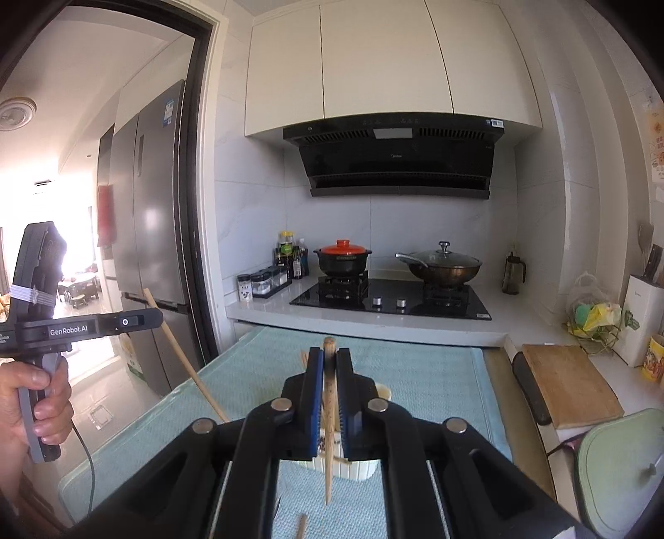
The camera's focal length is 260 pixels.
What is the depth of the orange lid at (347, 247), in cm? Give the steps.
Real size ≈ 16.5 cm
Opposite edges: (324, 247), (362, 247)
Size in pixels = 362 − 324 = 38 px
Distance from the camera = focal length × real size / size in pixels = 260 × 16.5 / 38 = 112.9 cm
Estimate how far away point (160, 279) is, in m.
1.02
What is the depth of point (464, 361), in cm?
62.7
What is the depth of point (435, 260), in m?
0.87
